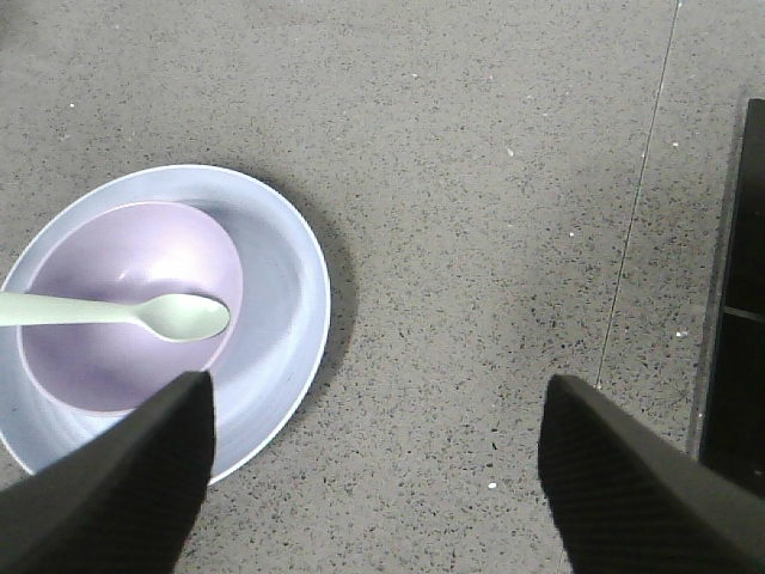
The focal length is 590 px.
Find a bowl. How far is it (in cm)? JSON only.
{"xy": [139, 251], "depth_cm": 39.3}
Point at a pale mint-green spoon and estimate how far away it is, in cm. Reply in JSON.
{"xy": [179, 317], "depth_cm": 37.7}
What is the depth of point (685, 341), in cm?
36.1
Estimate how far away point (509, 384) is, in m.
0.360
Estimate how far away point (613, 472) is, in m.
0.090
